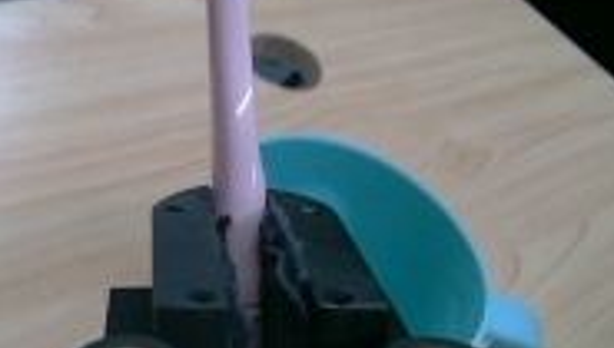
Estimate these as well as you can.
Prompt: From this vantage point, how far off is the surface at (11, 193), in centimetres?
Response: around 29.4 centimetres

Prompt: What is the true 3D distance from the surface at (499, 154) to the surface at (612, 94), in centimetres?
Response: around 15.0 centimetres

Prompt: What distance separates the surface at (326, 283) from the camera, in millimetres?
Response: around 84 millimetres

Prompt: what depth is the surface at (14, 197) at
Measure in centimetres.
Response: around 29.3 centimetres

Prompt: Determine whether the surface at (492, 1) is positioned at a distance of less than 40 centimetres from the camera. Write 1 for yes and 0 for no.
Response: 0

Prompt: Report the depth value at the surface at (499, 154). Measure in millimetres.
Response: around 459 millimetres

